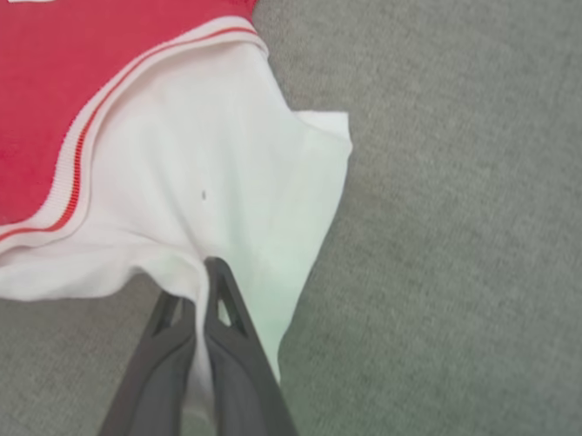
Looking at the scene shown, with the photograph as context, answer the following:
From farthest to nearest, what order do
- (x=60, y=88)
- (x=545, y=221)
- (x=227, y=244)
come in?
(x=545, y=221) > (x=60, y=88) > (x=227, y=244)

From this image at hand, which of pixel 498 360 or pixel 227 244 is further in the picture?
pixel 498 360

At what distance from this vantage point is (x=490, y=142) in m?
0.177

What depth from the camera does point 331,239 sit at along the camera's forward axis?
162 mm

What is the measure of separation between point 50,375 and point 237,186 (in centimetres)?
9.7

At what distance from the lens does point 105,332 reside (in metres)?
0.148

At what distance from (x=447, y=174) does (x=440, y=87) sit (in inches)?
1.43

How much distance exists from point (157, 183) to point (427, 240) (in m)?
0.096

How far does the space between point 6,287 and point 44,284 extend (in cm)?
1.3

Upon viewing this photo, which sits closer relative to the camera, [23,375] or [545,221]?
[23,375]

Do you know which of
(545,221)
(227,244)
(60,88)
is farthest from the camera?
(545,221)

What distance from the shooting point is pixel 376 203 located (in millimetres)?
166

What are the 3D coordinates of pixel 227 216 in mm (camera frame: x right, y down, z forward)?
(-19, 0, 129)

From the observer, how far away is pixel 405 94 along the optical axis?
0.179 meters

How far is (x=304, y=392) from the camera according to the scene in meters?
0.151

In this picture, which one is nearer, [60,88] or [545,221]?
[60,88]

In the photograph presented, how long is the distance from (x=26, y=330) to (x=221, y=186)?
0.093 metres

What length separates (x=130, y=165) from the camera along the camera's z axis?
0.417ft

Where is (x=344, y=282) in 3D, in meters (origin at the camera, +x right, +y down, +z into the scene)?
(0.018, 0.022, 0.159)

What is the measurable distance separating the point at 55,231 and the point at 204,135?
57 millimetres

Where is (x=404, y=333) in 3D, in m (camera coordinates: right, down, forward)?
(0.036, 0.038, 0.157)

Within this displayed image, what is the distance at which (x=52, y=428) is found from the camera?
141 mm

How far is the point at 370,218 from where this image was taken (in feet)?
0.539
